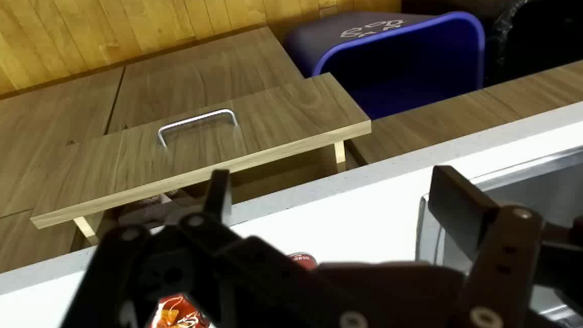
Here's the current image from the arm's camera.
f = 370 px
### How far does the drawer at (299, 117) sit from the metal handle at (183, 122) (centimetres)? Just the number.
16.2

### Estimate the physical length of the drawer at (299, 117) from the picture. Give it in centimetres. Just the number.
44.0

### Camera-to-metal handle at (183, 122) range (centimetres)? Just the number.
52.7

